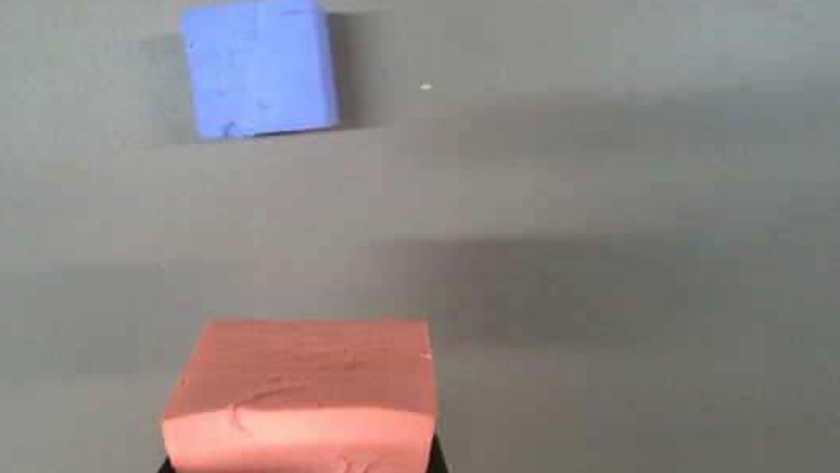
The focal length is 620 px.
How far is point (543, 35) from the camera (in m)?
0.322
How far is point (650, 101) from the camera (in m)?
0.326
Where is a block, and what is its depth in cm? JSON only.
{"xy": [259, 61], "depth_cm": 28.0}
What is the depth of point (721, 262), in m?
0.344
